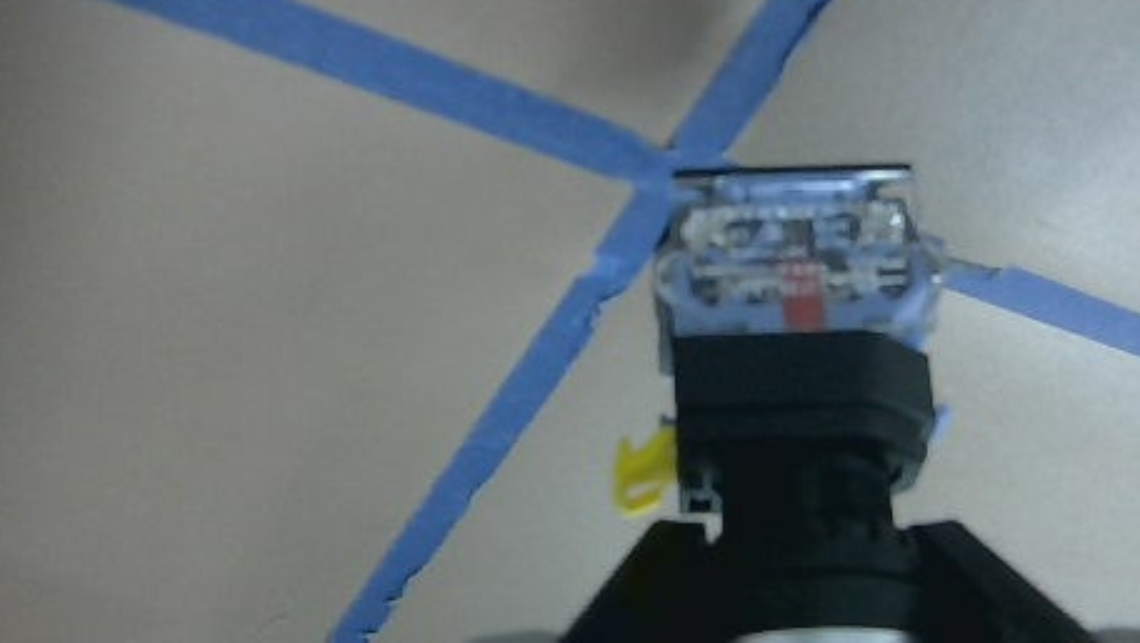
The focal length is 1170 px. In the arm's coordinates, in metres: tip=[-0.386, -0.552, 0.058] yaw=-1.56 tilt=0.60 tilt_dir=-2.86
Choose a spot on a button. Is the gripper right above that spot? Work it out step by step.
Button: pixel (796, 436)
Where the gripper would land: (719, 223)
Gap right in the image: about -0.003 m
Gap up in the image: about 0.030 m, ignoring height (the point only appears below the landing spot because of the viewpoint)
Image right, in the arm's axes = (cos(yaw), sin(yaw)) = (cos(-1.56), sin(-1.56)) = (0.011, -1.000)
Image up, in the arm's axes = (-sin(yaw), cos(yaw)) = (1.000, 0.011)
Move = gap right * image right + gap up * image up = -0.003 * (0.011, -1.000) + 0.030 * (1.000, 0.011) = (0.030, 0.003) m
Goal = tip + move = (-0.386, -0.552) + (0.030, 0.003) = (-0.356, -0.549) m
Distance to move = sqrt(0.030^2 + 0.003^2) = 0.030 m
Lined up (within 0.02 m)? 0.030 >= 0.02, so no
